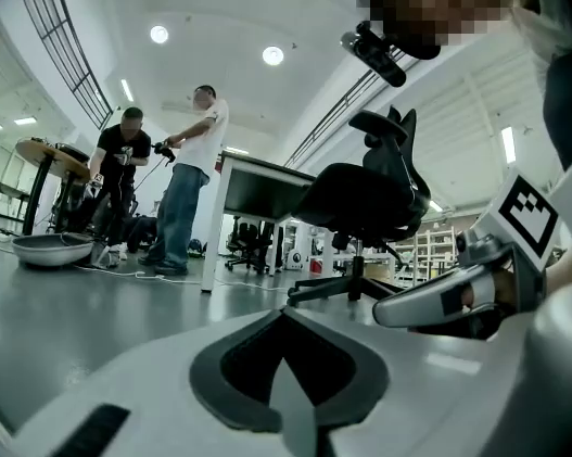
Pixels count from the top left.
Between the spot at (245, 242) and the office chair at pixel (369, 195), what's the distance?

1.83 m

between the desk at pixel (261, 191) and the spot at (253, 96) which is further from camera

the spot at (253, 96)

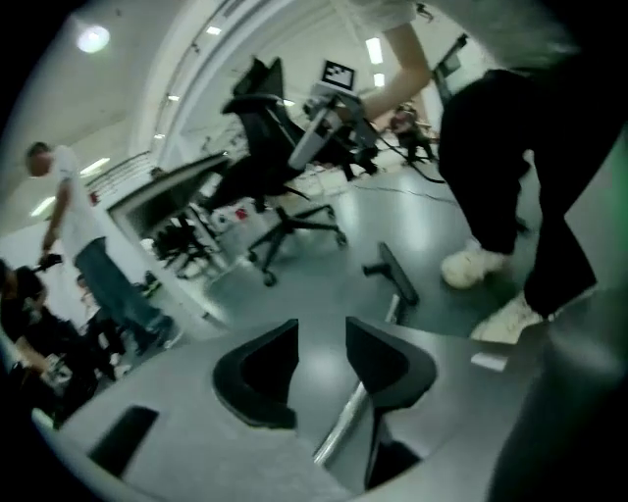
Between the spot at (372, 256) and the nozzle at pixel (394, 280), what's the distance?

0.15 m

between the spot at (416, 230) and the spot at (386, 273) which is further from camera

the spot at (416, 230)

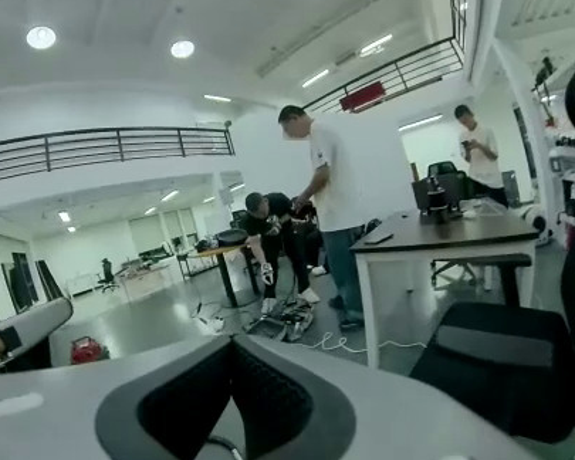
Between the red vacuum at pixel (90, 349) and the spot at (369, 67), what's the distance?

9.21 m

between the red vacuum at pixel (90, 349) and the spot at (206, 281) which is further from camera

the spot at (206, 281)

